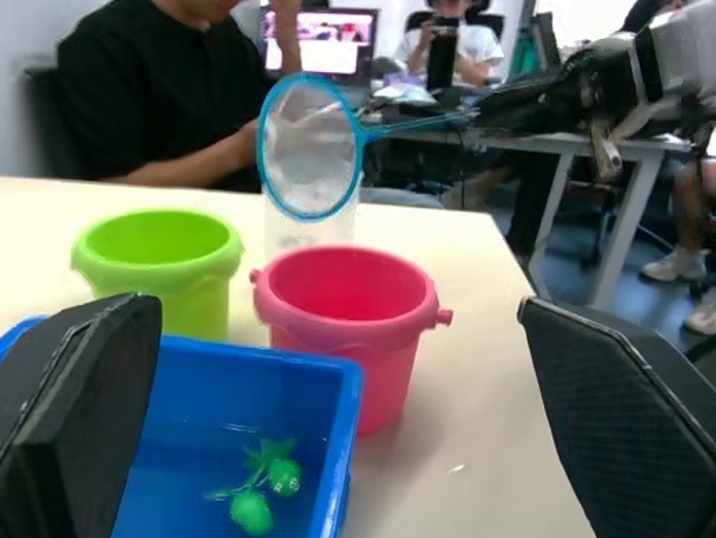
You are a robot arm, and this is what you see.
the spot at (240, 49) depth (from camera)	1.074 meters
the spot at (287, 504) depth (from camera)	0.281 meters
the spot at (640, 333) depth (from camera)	0.078 meters
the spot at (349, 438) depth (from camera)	0.243 meters
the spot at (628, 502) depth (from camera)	0.073 meters
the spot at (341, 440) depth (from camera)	0.241 meters
